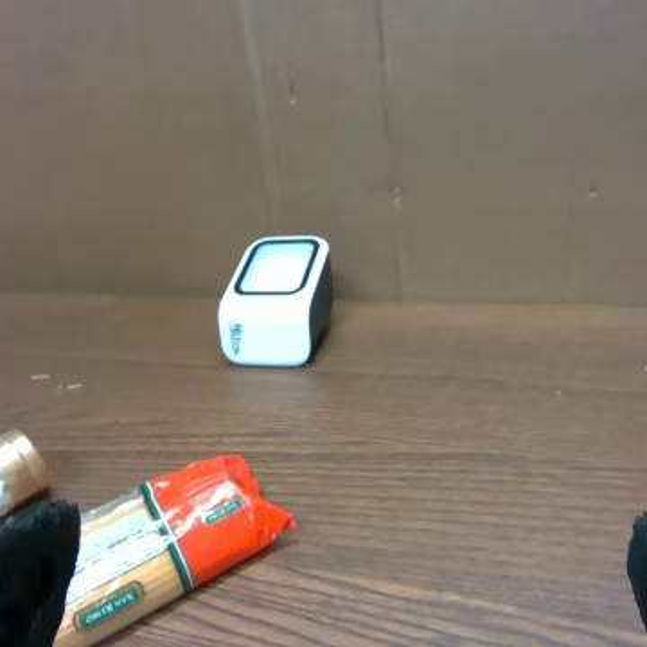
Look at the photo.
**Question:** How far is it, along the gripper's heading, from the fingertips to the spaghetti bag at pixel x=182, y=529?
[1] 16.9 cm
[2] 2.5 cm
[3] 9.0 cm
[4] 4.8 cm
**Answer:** [1]

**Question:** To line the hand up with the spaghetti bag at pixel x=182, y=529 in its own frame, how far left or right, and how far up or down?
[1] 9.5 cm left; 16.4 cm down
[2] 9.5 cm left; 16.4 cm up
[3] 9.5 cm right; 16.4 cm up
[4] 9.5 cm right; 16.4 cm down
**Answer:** [1]

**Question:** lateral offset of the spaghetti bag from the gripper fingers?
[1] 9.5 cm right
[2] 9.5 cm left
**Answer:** [2]

